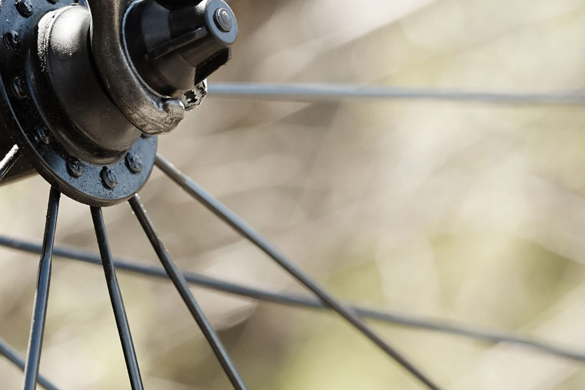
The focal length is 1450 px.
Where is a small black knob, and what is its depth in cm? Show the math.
Pixel: (179, 39)
Opposite edges: (133, 63), (232, 11)
Size in pixels = sqrt((232 - 133)**2 + (63 - 11)**2) = 112 px
True size ~ 1.6 cm
Distance from the camera = focal length * true size / size in pixels = 1450 * 1.6 / 112 = 20.7 cm
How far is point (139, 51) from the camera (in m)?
0.214
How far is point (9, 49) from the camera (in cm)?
22.2
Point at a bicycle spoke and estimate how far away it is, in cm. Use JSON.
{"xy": [401, 321], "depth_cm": 31.2}
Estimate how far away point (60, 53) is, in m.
0.221
